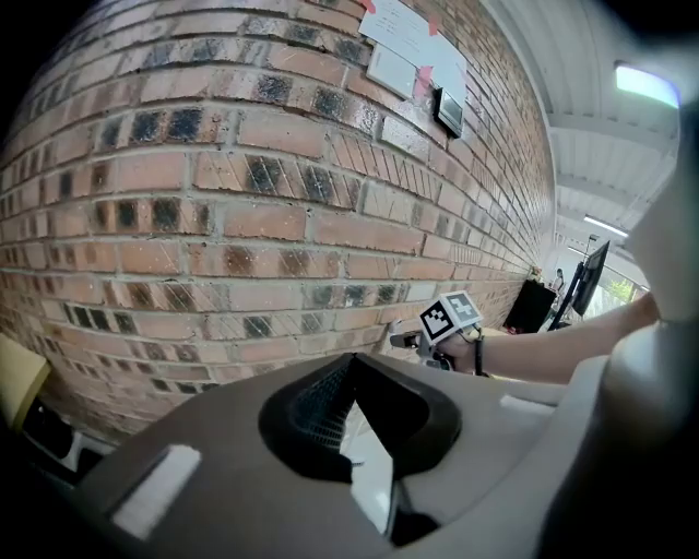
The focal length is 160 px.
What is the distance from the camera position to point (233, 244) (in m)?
0.195

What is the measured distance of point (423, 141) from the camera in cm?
24.6

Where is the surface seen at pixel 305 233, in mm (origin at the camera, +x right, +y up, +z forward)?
(-66, 66, 235)

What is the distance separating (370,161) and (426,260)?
0.844ft

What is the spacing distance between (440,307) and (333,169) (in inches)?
10.58

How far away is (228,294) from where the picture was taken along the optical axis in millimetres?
217

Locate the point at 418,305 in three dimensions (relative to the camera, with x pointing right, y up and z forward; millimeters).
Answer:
(194, -78, 442)

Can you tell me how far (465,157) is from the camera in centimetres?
30.5

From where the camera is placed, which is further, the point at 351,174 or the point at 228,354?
the point at 228,354

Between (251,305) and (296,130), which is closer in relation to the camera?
(296,130)

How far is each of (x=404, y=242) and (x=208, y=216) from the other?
0.335m

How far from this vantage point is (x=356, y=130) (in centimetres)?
19.8

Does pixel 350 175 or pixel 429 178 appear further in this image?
pixel 429 178

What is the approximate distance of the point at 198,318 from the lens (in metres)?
0.204

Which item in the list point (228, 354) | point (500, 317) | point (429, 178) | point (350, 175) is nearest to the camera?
point (350, 175)

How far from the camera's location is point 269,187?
0.187 metres

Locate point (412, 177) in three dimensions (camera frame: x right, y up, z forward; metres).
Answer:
(0.116, 0.188, 0.270)

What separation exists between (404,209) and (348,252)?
138 millimetres

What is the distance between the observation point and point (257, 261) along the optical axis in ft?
0.720

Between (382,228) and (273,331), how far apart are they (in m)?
0.273

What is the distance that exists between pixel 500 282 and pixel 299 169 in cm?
117.1

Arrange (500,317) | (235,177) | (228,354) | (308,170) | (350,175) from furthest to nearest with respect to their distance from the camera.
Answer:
(500,317), (228,354), (350,175), (308,170), (235,177)

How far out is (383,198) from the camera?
26.5cm
